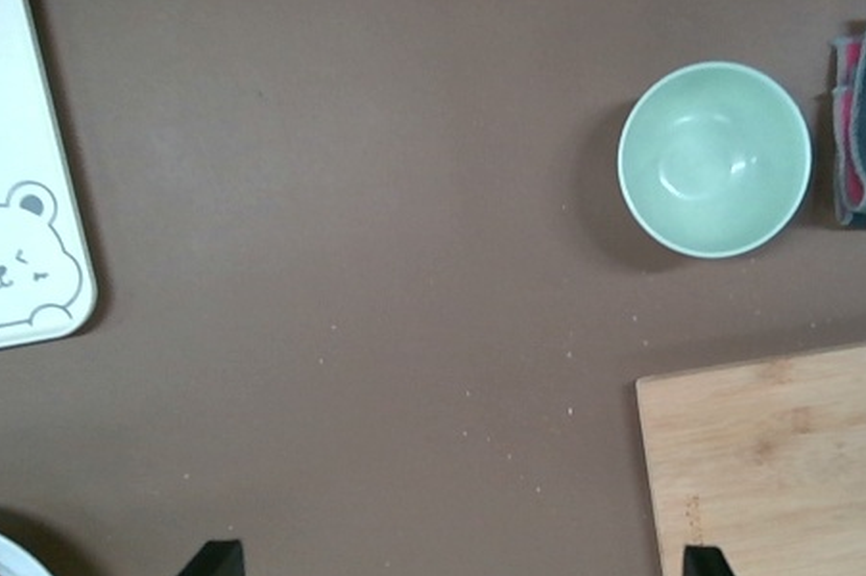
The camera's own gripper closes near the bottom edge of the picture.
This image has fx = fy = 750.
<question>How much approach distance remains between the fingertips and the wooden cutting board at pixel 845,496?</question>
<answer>34.2 centimeters or so.</answer>
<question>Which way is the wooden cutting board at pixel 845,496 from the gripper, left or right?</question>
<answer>I'm going with right.</answer>
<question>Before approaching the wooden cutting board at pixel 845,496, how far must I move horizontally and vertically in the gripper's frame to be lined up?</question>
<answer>You'd move 24.4 centimeters right and 12.4 centimeters down.</answer>
